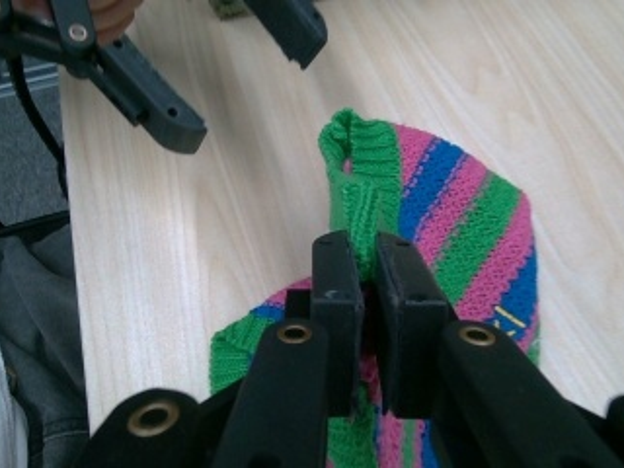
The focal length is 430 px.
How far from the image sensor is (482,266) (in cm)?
17.7

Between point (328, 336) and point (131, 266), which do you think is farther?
point (131, 266)

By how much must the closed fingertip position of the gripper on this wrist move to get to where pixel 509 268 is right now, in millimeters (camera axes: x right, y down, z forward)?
(73, 8, 64)

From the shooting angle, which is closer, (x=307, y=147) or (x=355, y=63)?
(x=307, y=147)

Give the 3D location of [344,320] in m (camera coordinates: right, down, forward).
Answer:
(0.006, 0.016, 0.078)

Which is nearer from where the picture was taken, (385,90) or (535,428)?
(535,428)

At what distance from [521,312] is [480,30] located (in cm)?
19.2

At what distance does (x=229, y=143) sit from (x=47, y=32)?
0.368 feet

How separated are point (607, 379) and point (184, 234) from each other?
0.21 m

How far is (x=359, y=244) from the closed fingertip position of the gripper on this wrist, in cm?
1.6

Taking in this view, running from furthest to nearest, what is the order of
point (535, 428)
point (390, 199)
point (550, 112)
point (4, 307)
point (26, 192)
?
point (26, 192)
point (4, 307)
point (550, 112)
point (390, 199)
point (535, 428)

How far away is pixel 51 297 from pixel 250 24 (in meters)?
0.23

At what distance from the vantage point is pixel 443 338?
7.1 cm

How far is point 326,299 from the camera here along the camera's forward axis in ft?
0.26

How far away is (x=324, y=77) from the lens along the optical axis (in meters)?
0.26

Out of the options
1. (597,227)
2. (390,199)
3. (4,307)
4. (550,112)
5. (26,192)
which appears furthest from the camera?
(26,192)

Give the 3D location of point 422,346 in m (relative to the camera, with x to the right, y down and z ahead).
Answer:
(0.020, 0.021, 0.077)

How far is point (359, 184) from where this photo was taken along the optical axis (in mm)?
141

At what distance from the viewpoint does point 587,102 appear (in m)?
0.24

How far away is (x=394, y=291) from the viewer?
0.08 m

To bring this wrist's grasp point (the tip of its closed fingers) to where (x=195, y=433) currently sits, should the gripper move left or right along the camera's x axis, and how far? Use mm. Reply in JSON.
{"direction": "left", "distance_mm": 25}

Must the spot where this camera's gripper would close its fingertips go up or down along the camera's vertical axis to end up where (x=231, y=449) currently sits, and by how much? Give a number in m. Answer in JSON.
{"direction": "down", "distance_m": 0.019}

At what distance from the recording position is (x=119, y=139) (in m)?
0.24

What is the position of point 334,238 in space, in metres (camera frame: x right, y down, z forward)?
(0.006, 0.001, 0.117)

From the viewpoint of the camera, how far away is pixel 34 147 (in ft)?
3.34

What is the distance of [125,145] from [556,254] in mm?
236

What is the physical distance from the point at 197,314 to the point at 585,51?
27.5cm
